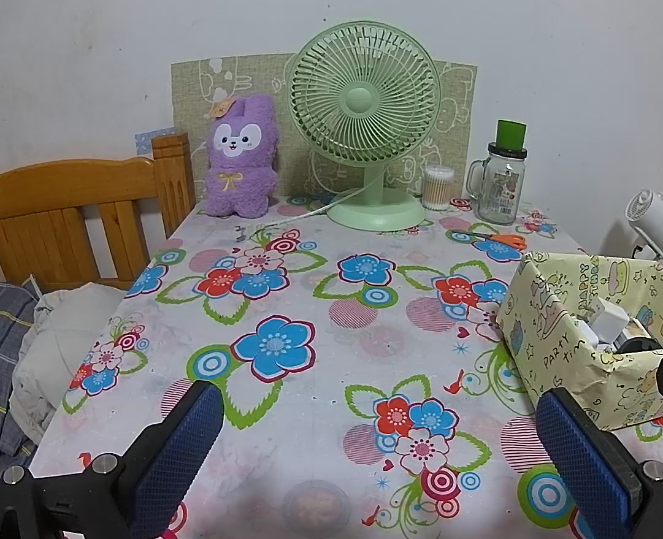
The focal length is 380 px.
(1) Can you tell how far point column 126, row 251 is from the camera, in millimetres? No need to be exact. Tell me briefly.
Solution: From the lens, point column 126, row 251 is about 771mm away.
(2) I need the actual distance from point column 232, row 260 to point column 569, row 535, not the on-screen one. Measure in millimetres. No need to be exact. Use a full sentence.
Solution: Measured point to point, point column 232, row 260 and point column 569, row 535 are 502mm apart.
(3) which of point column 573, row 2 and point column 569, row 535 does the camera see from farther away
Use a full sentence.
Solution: In terms of distance to the camera, between point column 573, row 2 and point column 569, row 535 the larger belongs to point column 573, row 2.
